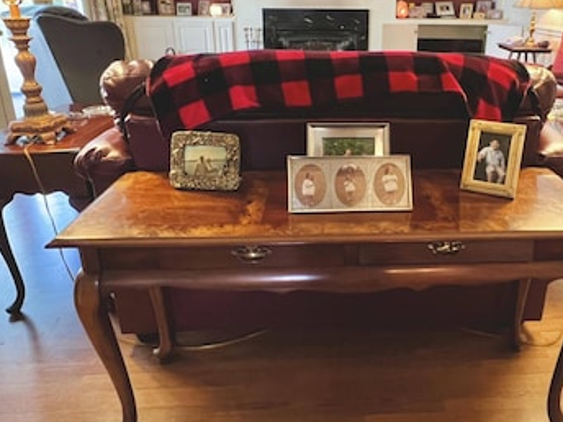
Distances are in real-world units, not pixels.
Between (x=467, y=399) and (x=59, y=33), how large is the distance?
321 cm

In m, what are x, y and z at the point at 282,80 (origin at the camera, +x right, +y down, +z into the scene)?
(0.01, -0.34, 1.27)

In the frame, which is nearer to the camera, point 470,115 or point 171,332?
point 470,115

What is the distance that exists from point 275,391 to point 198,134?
84 centimetres

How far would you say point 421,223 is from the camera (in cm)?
103

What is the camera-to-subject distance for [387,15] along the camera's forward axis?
5.40 m

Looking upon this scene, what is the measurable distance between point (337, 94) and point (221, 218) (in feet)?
1.48

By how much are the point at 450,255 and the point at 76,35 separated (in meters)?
3.11

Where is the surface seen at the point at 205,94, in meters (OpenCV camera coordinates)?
(-0.19, -0.31, 1.30)

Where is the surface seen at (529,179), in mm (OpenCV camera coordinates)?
(678, -86, 1240)

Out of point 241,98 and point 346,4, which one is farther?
point 346,4

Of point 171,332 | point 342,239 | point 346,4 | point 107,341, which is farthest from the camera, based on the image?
point 346,4

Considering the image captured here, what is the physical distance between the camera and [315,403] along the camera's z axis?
1525 millimetres

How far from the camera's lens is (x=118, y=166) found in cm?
149

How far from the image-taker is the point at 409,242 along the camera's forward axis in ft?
3.38

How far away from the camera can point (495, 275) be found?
1048mm

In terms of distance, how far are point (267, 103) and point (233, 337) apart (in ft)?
3.04

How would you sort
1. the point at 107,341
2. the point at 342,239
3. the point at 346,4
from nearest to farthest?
the point at 342,239
the point at 107,341
the point at 346,4

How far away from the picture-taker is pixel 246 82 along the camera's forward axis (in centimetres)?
128

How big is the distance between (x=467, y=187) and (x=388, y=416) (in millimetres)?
734

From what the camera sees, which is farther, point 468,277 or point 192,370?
point 192,370

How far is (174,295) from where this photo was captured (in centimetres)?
173

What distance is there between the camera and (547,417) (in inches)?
54.6
